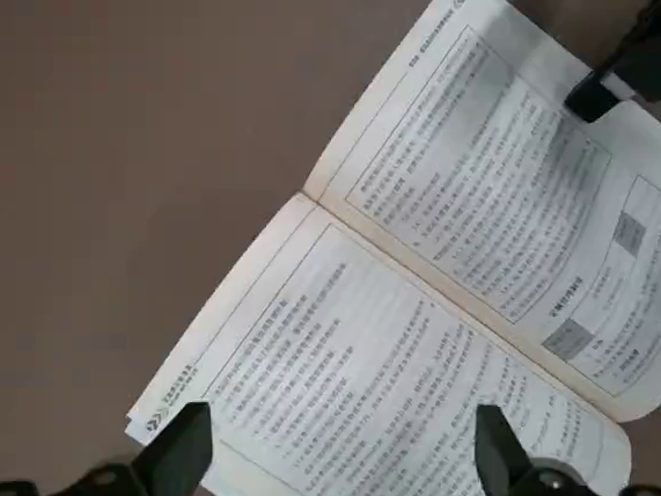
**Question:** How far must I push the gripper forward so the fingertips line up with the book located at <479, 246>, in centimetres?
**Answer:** 9.3 centimetres

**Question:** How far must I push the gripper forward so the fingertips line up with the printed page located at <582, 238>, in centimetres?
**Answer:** 10.5 centimetres

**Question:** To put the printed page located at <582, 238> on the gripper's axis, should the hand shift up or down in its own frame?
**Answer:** Up

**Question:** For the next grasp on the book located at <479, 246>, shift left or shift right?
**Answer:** Right

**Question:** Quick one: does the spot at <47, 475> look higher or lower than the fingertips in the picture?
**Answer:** Lower

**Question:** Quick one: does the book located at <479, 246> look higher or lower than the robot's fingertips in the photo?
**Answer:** Higher

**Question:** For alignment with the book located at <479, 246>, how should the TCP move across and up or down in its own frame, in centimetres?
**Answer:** 6.6 centimetres to the right, 4.9 centimetres up

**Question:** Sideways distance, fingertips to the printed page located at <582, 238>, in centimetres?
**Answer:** 12.6 centimetres to the right

